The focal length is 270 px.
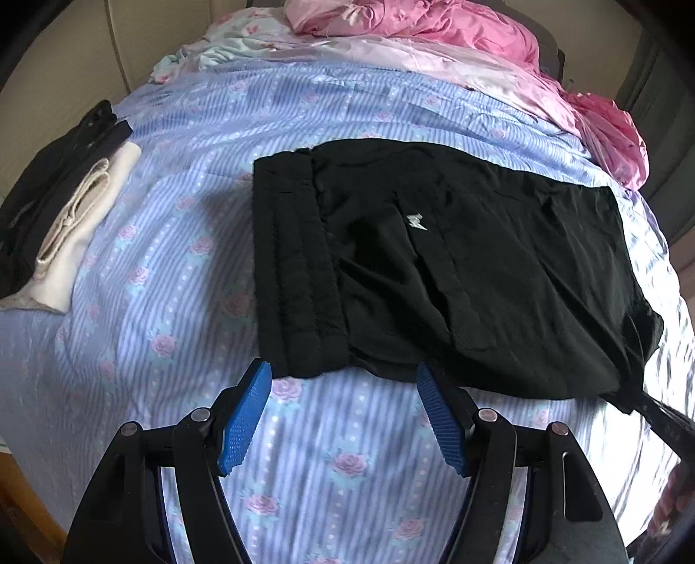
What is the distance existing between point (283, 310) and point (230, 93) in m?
0.33

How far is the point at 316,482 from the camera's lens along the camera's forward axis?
0.462 feet

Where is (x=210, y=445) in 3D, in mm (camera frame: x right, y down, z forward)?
(-39, 44, 62)

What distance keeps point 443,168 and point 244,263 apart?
0.19 m

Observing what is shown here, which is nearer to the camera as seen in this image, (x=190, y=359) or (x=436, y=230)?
(x=190, y=359)

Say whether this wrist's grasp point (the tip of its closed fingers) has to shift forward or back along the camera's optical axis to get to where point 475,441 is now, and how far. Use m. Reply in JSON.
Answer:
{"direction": "back", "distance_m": 0.066}

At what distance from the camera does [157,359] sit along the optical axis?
16.2 centimetres

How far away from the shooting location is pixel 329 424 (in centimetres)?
15.6

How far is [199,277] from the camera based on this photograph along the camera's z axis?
18.8 centimetres

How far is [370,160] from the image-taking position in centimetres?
20.0

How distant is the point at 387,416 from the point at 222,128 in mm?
356

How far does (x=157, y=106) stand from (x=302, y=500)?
0.56 m

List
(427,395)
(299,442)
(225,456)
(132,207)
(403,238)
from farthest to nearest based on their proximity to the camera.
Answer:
(132,207) > (403,238) > (299,442) > (427,395) > (225,456)

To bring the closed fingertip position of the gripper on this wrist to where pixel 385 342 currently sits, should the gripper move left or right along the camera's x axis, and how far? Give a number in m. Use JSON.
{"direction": "right", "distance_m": 0.025}

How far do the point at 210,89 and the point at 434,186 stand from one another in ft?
1.19

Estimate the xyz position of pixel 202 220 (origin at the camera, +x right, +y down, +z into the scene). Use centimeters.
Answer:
(-12.7, -6.7, 21.0)

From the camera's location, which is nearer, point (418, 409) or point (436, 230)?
point (418, 409)

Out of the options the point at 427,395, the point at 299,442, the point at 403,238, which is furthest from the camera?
the point at 403,238

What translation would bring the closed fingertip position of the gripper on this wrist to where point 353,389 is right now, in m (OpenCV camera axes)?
(0.007, 0.027, 0.035)

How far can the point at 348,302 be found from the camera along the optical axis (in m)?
0.16

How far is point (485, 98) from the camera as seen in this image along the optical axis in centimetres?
32.8

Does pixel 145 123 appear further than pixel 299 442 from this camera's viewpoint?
Yes

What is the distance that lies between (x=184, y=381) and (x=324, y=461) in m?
0.11

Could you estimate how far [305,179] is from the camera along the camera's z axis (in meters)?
0.18

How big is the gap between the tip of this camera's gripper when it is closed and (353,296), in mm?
46

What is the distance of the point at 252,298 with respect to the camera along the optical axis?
185 millimetres

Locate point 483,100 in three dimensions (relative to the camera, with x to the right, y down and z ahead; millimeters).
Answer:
(245, -340, 329)
